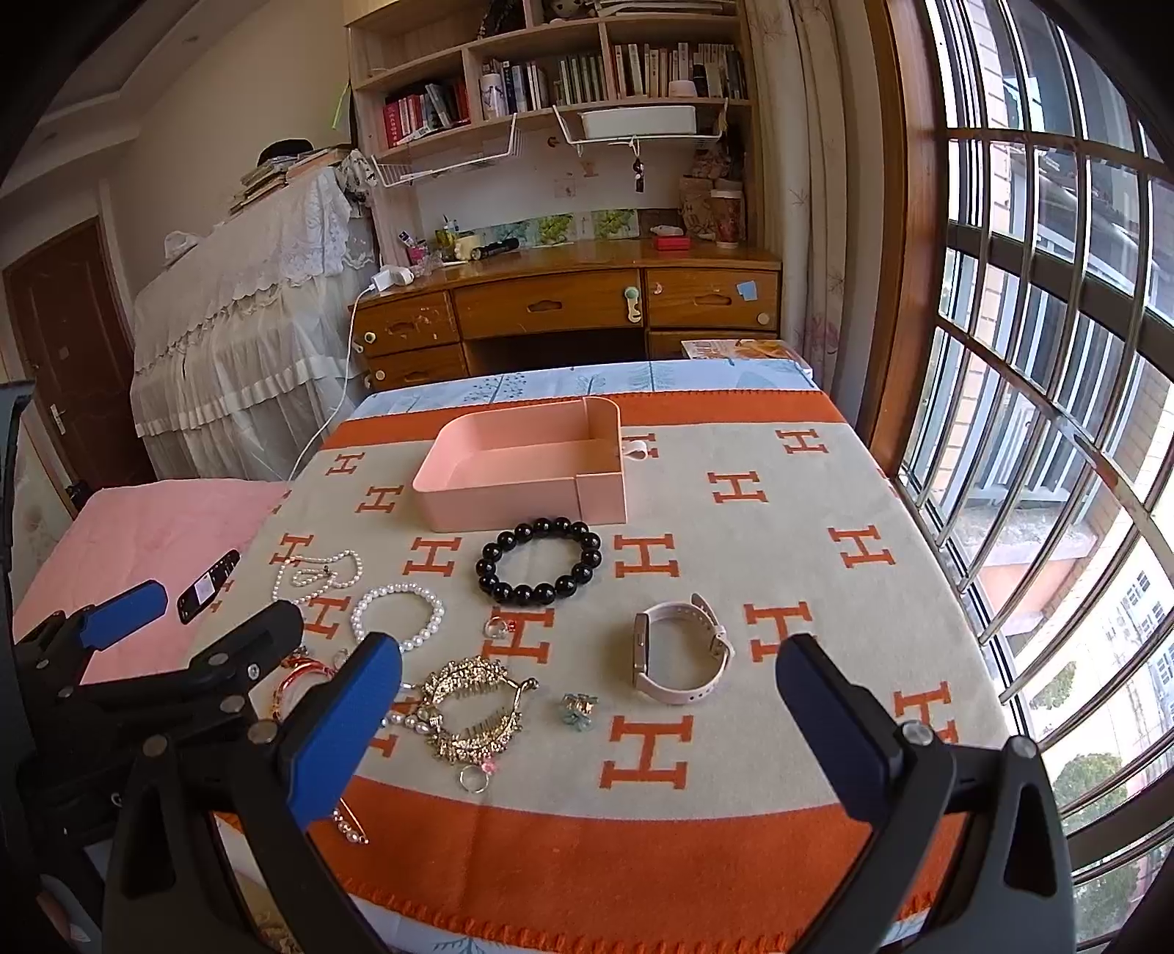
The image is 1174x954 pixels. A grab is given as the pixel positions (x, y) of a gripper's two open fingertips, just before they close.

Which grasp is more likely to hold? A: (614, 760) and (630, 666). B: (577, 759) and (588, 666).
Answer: B

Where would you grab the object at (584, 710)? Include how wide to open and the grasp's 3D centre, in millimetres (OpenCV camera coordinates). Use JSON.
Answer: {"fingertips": [[539, 714], [620, 703]], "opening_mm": 47, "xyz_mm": [-5, 117, 239]}

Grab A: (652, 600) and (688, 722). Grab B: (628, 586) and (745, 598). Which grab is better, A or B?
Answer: A

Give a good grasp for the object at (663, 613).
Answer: [[616, 650], [747, 658]]

